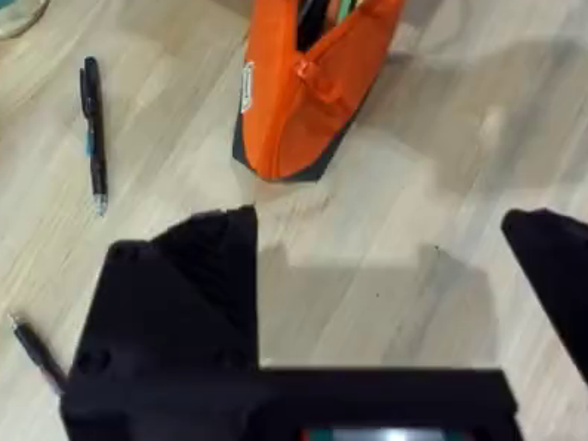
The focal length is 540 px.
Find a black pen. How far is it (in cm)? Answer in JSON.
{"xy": [92, 110], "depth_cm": 46.8}
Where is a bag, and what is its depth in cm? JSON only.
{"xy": [307, 86], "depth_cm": 37.5}
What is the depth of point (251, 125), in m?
0.404
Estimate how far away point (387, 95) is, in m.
0.452
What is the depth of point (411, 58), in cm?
45.8
